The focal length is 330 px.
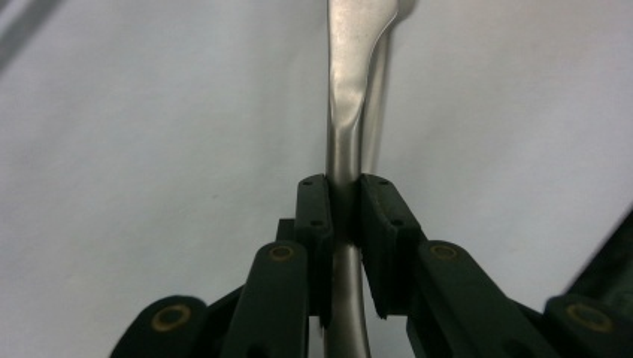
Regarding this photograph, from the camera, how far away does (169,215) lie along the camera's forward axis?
12.2cm

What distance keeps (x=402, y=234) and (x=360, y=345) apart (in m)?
0.050

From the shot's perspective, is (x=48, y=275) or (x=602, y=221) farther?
(x=602, y=221)

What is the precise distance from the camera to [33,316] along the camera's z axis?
0.117 metres

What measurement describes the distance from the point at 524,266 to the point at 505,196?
34mm

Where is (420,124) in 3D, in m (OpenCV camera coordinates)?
(0.043, -0.023, 0.134)

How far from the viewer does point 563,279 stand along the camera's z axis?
0.490 feet

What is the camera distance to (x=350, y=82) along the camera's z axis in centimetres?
9.1

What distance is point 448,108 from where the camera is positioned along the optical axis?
0.135m

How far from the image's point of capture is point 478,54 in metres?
0.135

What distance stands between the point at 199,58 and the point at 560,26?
0.499ft

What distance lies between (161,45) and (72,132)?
1.76 inches

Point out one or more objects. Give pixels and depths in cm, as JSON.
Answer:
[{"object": "smooth metal shaft", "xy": [344, 142], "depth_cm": 9.0}]

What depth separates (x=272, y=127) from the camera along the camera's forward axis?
125 millimetres

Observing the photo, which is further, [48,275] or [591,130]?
[591,130]

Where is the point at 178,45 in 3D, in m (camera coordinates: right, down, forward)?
(-0.051, -0.049, 0.118)

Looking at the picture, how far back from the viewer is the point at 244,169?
125 mm
